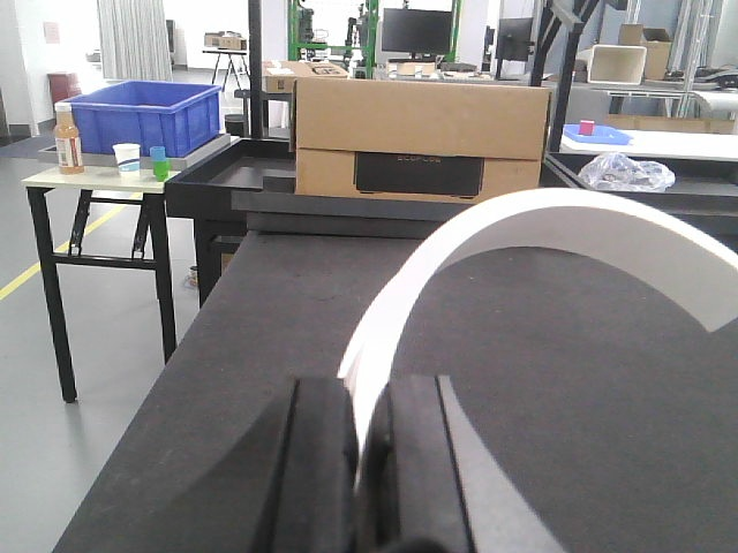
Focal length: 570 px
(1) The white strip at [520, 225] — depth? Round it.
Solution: 17 centimetres
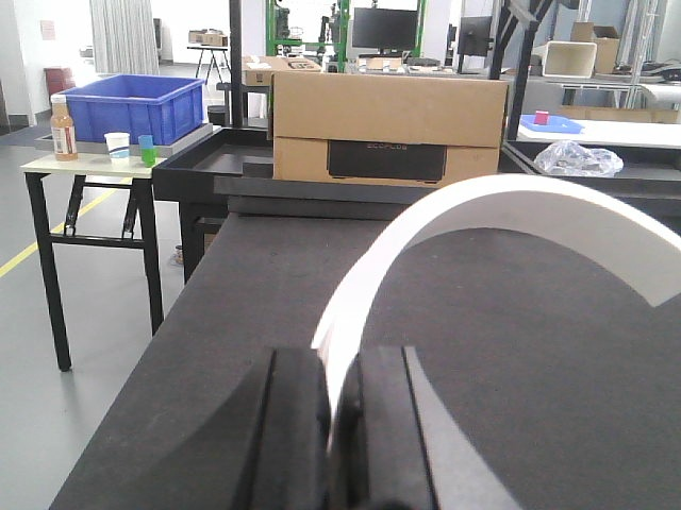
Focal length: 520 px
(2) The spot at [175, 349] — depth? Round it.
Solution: 67 centimetres
